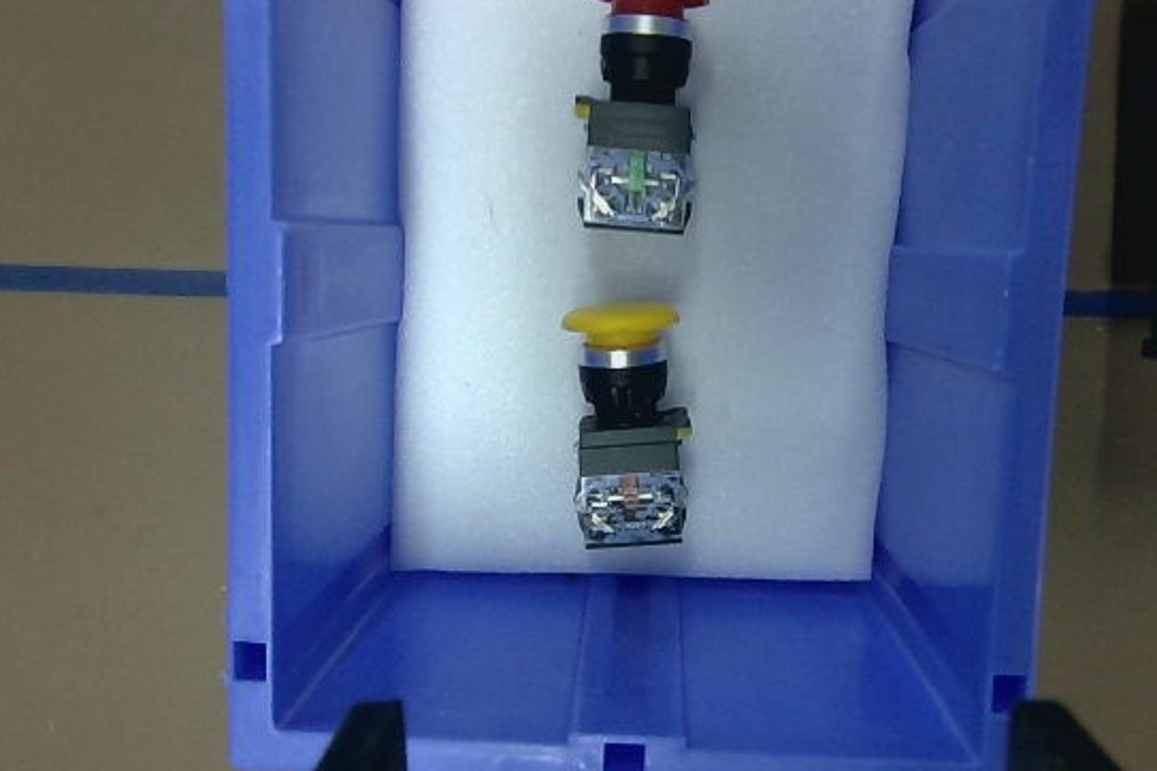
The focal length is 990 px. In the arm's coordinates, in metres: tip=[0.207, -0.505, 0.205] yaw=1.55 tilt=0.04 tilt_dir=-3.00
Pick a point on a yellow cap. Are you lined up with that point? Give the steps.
Yellow cap: at (621, 324)
Where the gripper would land: (684, 506)
Offset right in the image ≈ -0.019 m
Offset up in the image ≈ 0.060 m
Image right, in the arm's axes = (cos(yaw), sin(yaw)) = (cos(1.55), sin(1.55)) = (0.021, 1.000)
Image up, in the arm's axes = (-sin(yaw), cos(yaw)) = (-1.000, 0.021)
Move = offset right × image right + offset up × image up = -0.019 × (0.021, 1.000) + 0.060 × (-1.000, 0.021) = (-0.060, -0.018) m
Goal = tip + move = (0.207, -0.505) + (-0.060, -0.018) = (0.147, -0.523) m
Length of the move = √((-0.060)² + (-0.018)²) = 0.063 m
Lined up (within 0.02 m)? 0.063 ≥ 0.02, so no
